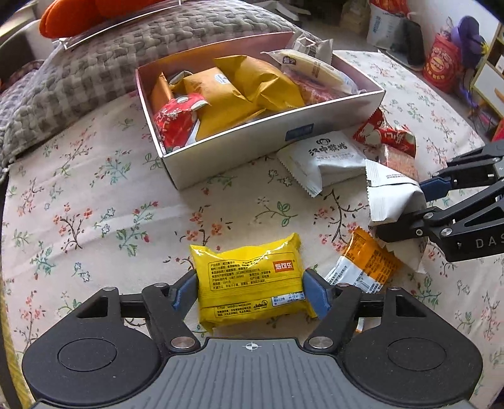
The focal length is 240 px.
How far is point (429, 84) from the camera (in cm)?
99.6
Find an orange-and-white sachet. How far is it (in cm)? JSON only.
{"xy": [365, 267], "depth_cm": 16.0}
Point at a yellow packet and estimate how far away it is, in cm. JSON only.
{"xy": [252, 283], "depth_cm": 14.0}
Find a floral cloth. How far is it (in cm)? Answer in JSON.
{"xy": [94, 220], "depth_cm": 18.8}
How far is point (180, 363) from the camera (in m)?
0.050
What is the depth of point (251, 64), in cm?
21.4
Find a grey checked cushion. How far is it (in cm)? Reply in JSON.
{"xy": [94, 78], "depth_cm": 23.7}
